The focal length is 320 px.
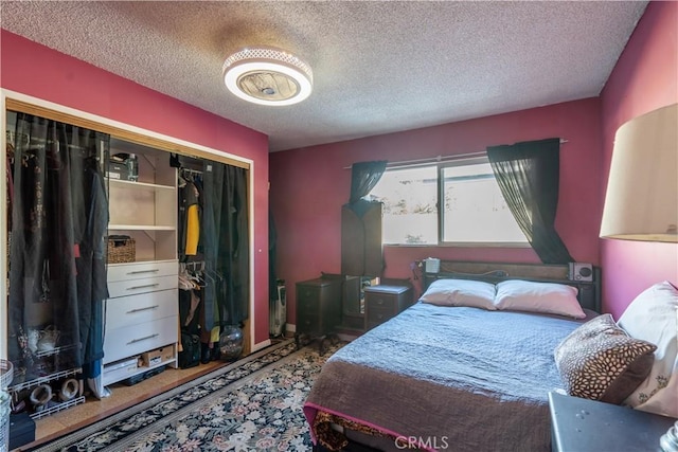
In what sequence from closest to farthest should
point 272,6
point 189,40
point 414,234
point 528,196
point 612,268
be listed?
point 272,6
point 189,40
point 612,268
point 528,196
point 414,234

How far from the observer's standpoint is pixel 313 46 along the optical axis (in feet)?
6.52

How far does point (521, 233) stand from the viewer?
312 centimetres

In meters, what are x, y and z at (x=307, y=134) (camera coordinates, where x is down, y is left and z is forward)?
(-1.10, 0.38, 3.83)

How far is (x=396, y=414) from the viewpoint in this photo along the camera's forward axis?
4.69 feet

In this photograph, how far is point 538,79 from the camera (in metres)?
2.46

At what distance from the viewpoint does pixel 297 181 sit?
4395mm

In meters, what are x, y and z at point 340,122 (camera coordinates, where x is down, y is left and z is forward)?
(-1.10, -0.02, 3.37)

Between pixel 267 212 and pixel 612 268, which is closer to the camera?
pixel 612 268

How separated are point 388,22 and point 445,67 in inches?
26.4

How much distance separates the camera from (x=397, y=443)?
143 cm

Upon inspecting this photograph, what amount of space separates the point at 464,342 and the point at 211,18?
92.1 inches

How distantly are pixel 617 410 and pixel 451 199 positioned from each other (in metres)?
2.66

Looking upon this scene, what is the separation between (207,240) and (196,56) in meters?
1.65

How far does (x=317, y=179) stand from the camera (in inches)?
167

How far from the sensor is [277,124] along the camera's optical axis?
3426mm

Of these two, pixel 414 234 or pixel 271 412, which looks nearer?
pixel 271 412

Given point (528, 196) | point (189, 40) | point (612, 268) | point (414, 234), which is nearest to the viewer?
point (189, 40)

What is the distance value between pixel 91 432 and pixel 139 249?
1.67 meters

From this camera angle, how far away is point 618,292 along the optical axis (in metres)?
2.31

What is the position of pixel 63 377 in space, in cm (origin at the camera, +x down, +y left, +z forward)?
(114, 208, 239)

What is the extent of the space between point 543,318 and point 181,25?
310cm

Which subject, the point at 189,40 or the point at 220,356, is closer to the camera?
the point at 189,40
